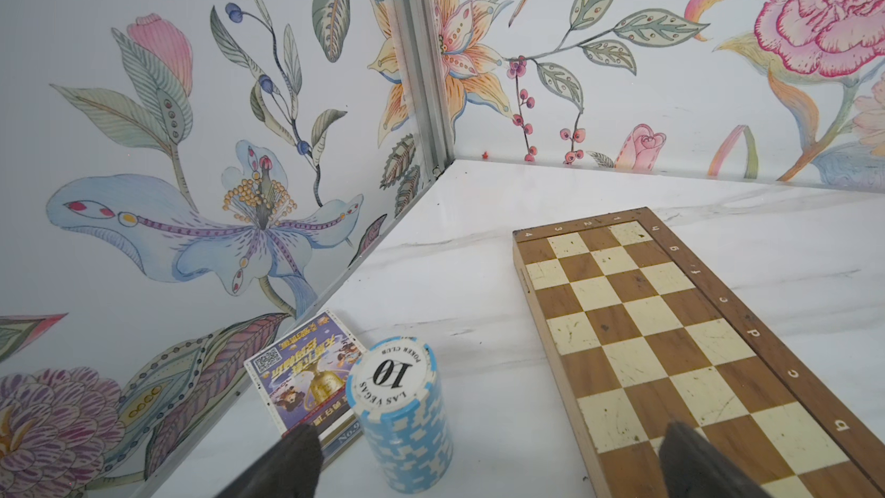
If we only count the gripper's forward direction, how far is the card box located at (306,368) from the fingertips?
Estimated 10.2 centimeters.
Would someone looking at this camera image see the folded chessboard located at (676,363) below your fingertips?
No.
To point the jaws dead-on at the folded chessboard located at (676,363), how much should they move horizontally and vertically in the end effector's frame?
The gripper should go 9.8 centimeters to the right and 5.1 centimeters down.
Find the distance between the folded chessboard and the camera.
Estimated at 19.0 centimeters.
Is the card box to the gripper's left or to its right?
Should be left.
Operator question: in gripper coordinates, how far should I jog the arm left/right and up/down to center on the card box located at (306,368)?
The alignment correction needed for the card box located at (306,368) in the tool frame is 11.5 centimeters to the left and 7.6 centimeters down.
